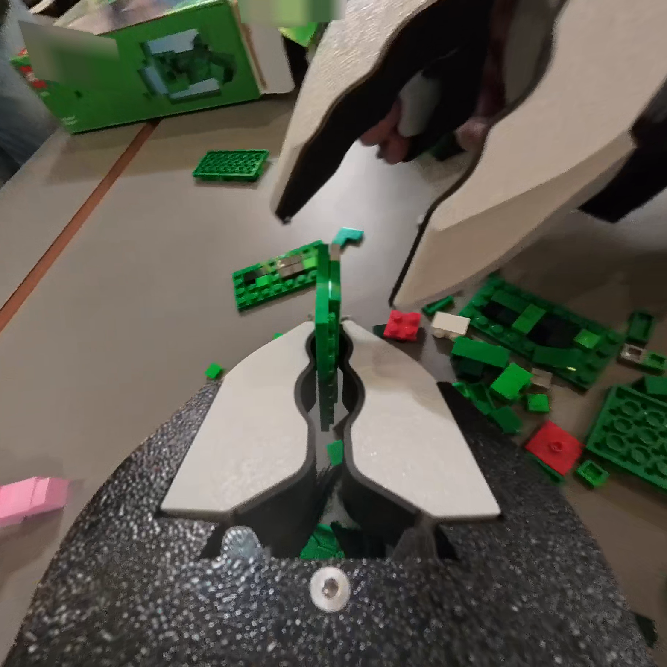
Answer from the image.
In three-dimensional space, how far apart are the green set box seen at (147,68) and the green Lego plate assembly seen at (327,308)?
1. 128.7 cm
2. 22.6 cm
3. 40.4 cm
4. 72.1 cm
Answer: 3. 40.4 cm
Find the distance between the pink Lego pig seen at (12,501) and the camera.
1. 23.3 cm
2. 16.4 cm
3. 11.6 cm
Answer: 2. 16.4 cm
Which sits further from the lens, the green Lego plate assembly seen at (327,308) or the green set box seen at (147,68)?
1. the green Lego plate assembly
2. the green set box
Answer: 2. the green set box
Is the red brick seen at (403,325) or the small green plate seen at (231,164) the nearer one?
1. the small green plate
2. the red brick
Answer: 2. the red brick
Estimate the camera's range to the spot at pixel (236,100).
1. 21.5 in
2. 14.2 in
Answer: 2. 14.2 in
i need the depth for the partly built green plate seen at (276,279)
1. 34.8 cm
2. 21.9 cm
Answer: 2. 21.9 cm
